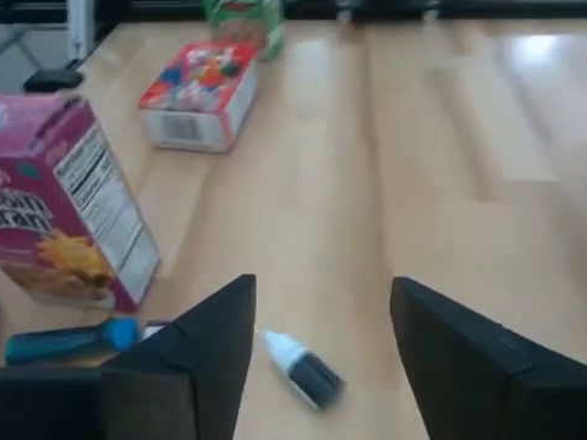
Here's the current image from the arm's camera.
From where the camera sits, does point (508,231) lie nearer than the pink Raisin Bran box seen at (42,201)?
no

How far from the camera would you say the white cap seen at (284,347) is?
approx. 206 millimeters

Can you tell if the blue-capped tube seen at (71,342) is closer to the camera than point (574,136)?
yes

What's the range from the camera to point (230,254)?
approx. 264 millimeters

